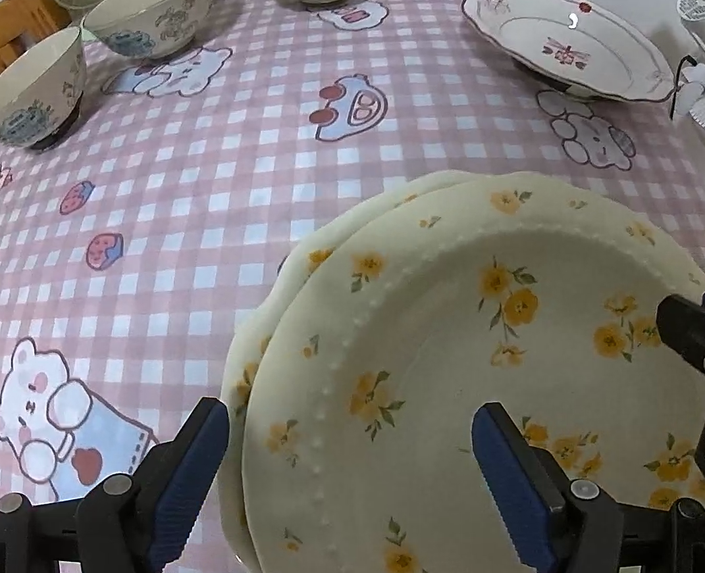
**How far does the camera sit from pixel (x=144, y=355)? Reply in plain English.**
I'd estimate 0.177 m.

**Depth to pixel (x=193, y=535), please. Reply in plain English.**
That's 0.140 m.

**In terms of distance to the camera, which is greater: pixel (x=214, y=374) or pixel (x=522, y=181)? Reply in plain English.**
Pixel (x=214, y=374) lies farther out.

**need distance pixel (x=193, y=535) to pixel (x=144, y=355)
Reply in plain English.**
Roughly 0.088 m.

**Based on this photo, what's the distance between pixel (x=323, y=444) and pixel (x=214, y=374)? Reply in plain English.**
They're about 0.081 m apart.

